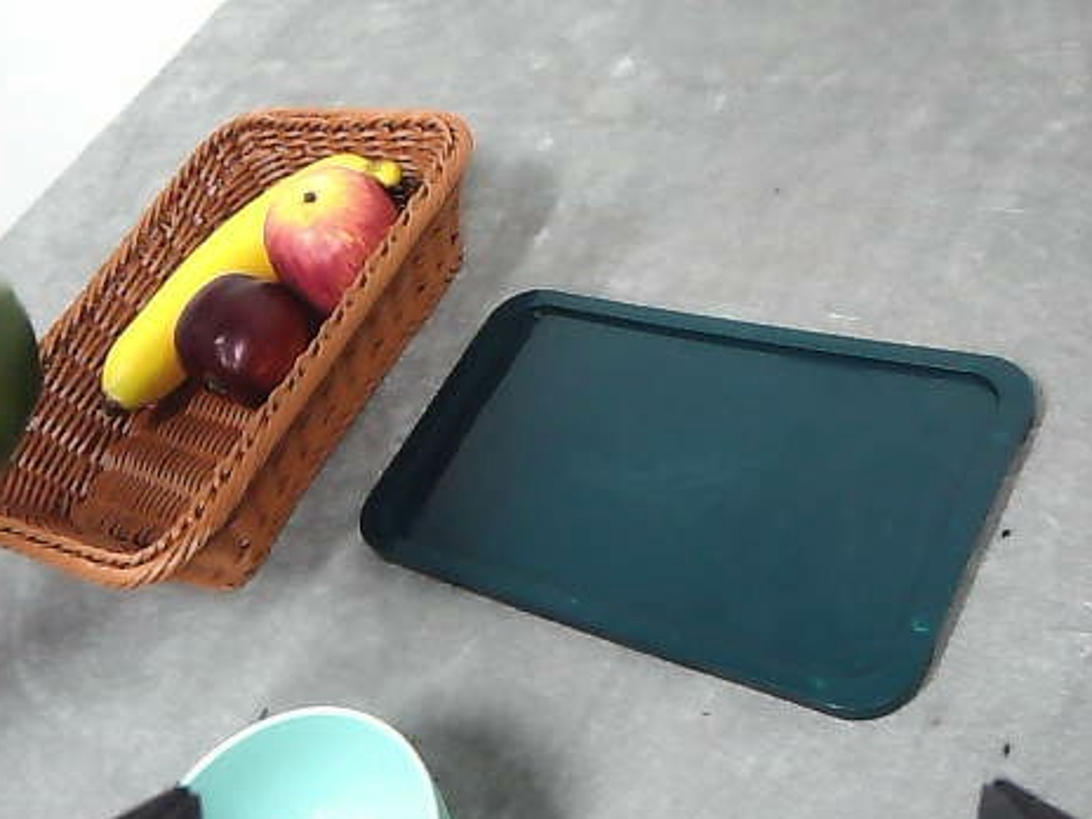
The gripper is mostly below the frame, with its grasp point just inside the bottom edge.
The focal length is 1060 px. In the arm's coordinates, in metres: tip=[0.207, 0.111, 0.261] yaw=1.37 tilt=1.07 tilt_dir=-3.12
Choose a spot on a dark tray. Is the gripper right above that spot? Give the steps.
Dark tray: at (702, 495)
Spot straight below the gripper: below the picture
Gap right in the picture ≈ -0.038 m
Gap up in the picture ≈ 0.242 m
Picture right, in the arm's axes = (cos(yaw), sin(yaw)) = (cos(1.37), sin(1.37)) = (0.199, 0.980)
Picture up, in the arm's axes = (-sin(yaw), cos(yaw)) = (-0.980, 0.199)
Move = gap right × picture right + gap up × picture up = -0.038 × (0.199, 0.980) + 0.242 × (-0.980, 0.199) = (-0.245, 0.011) m
Goal = tip + move = (0.207, 0.111) + (-0.245, 0.011) = (-0.038, 0.122) m
Distance to move = √((-0.245)² + 0.011²) = 0.245 m
Lined up (within 0.02 m)? 0.245 ≥ 0.02, so no
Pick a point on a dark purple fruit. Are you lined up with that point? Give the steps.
Dark purple fruit: at (245, 337)
Spot straight below the gripper: below the picture
Gap right in the picture ≈ -0.238 m
Gap up in the picture ≈ 0.341 m
Picture right, in the arm's axes = (cos(yaw), sin(yaw)) = (cos(1.37), sin(1.37)) = (0.199, 0.980)
Picture up, in the arm's axes = (-sin(yaw), cos(yaw)) = (-0.980, 0.199)
Move = gap right × picture right + gap up × picture up = -0.238 × (0.199, 0.980) + 0.341 × (-0.980, 0.199) = (-0.382, -0.165) m
Goal = tip + move = (0.207, 0.111) + (-0.382, -0.165) = (-0.175, -0.054) m
Distance to move = √((-0.382)² + (-0.165)²) = 0.416 m
Lined up (within 0.02 m)? 0.416 ≥ 0.02, so no
